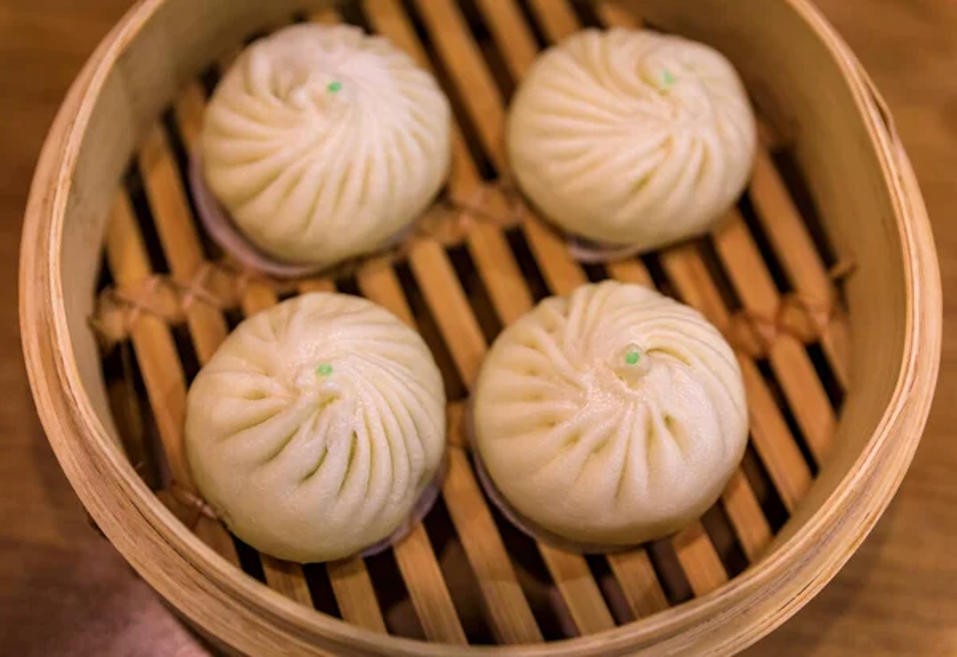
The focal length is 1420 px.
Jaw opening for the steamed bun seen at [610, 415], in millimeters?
59

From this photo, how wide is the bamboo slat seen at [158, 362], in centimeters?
0.9

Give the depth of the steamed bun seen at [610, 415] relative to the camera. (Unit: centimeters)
30.6

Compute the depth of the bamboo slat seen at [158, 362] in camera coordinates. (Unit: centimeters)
33.1

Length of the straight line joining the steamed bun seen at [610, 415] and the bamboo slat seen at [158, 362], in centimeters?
10.6

